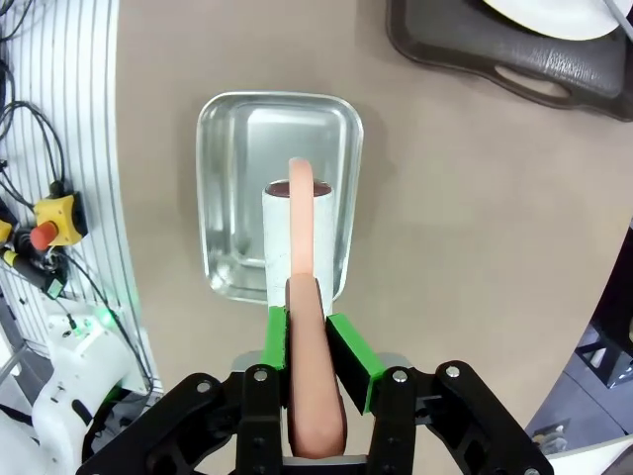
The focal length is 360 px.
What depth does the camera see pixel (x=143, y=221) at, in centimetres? 35.9 centimetres
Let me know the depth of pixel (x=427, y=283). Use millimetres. 372 millimetres
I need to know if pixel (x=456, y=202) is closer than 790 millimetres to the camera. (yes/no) yes
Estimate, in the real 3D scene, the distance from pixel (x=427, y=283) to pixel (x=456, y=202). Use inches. 3.7 inches
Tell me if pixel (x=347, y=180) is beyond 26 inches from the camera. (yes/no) no
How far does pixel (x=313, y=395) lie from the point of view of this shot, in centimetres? 10.4 centimetres
